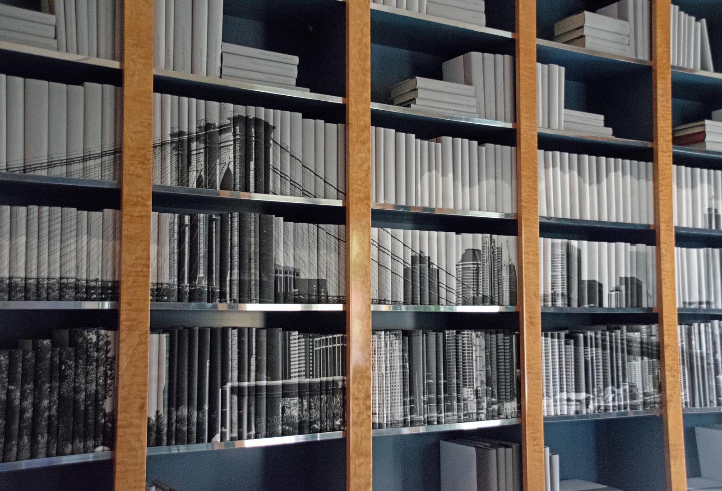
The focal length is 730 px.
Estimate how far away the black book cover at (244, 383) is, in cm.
212.5
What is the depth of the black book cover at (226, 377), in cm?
210.0
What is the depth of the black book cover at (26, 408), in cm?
182.8
